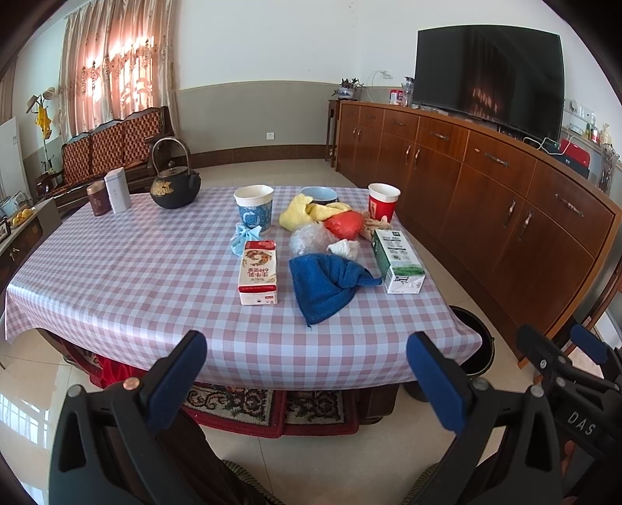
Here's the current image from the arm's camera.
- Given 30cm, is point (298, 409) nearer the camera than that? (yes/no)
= No
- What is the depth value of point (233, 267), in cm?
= 37.9
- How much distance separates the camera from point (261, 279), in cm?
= 30.8
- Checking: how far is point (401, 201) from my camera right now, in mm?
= 1421
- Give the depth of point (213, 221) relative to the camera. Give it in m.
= 0.506
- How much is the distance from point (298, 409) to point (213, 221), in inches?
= 19.6
